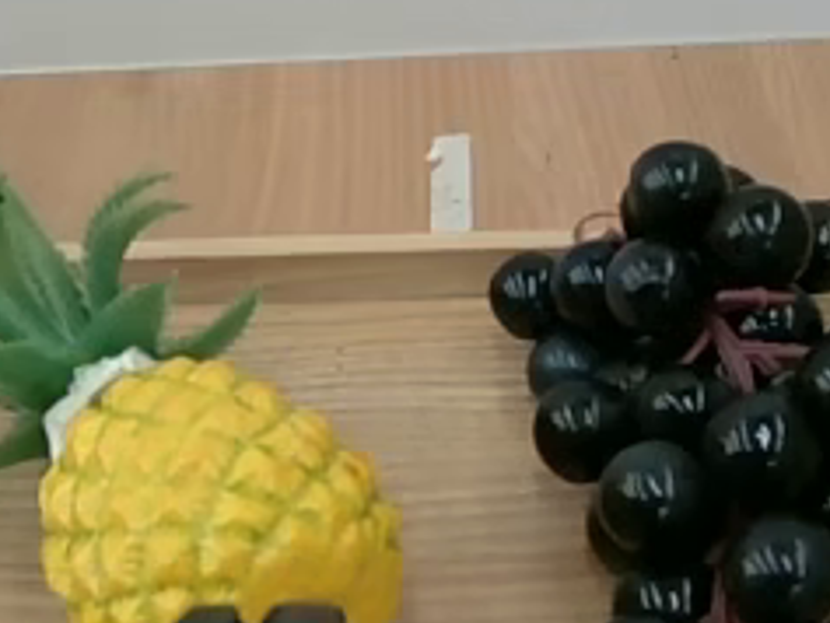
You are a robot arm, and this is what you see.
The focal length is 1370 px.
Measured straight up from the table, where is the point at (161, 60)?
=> About 0.0cm
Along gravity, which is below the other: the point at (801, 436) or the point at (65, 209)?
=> The point at (65, 209)
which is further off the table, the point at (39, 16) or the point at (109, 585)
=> The point at (109, 585)
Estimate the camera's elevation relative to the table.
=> About 21.7cm
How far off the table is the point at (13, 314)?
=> About 5.7cm
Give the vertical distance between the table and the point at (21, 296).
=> About 6.0cm
